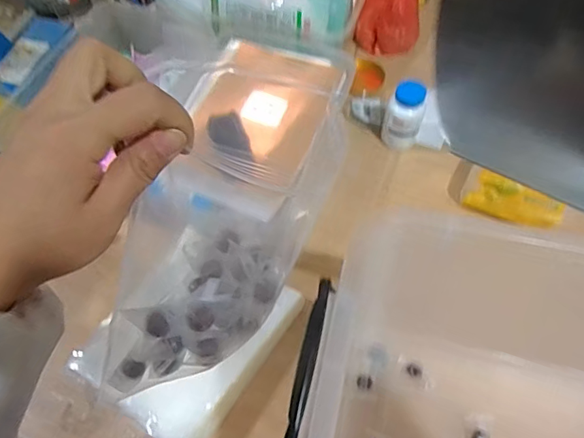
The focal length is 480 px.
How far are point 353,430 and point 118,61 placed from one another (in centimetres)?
47.9

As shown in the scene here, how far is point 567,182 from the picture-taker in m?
0.21

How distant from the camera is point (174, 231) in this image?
644 mm

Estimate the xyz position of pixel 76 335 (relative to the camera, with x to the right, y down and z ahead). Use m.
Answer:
(-0.273, 0.147, 0.591)

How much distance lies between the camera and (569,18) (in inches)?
7.29

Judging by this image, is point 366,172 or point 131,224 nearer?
point 131,224

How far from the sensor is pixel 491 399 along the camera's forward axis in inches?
23.09

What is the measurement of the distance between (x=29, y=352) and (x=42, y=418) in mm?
468

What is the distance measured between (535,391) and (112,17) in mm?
886

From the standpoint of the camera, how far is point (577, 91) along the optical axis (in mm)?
199

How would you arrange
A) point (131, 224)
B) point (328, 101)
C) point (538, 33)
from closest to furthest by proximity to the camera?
point (538, 33), point (131, 224), point (328, 101)

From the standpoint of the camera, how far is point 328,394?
1.219 feet

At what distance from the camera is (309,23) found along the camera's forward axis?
81.2 centimetres

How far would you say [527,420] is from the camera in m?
0.57

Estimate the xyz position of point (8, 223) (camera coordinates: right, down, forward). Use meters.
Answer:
(-0.116, 0.002, 0.192)

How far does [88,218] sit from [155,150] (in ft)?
0.14

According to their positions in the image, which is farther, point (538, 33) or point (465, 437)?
point (465, 437)

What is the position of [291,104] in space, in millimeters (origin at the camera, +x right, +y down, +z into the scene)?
(-2, -170, 738)

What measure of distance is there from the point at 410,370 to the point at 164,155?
0.47 metres

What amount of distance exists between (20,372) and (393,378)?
0.47m

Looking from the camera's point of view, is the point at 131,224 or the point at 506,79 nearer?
the point at 506,79

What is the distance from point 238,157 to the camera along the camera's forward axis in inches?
27.24

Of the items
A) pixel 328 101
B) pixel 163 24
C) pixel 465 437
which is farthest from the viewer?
pixel 163 24
